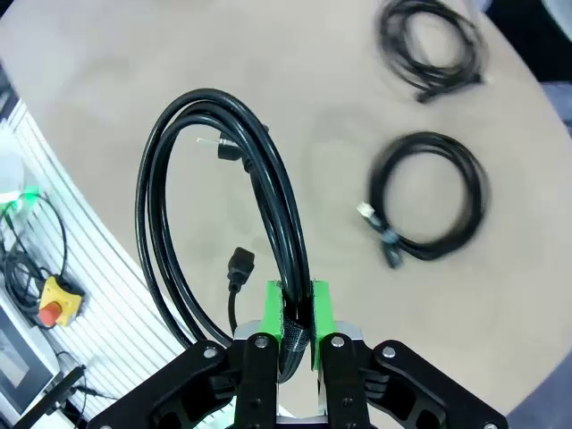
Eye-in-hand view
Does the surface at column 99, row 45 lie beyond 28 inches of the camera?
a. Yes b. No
b
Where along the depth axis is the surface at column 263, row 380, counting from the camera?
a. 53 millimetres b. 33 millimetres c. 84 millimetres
c
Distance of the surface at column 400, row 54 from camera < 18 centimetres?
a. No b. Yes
a
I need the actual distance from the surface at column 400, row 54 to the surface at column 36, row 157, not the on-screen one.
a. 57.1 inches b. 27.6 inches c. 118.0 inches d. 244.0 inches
b
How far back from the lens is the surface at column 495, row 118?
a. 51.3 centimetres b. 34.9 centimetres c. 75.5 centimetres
b
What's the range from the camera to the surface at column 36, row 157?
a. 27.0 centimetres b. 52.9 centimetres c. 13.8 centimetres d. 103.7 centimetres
b
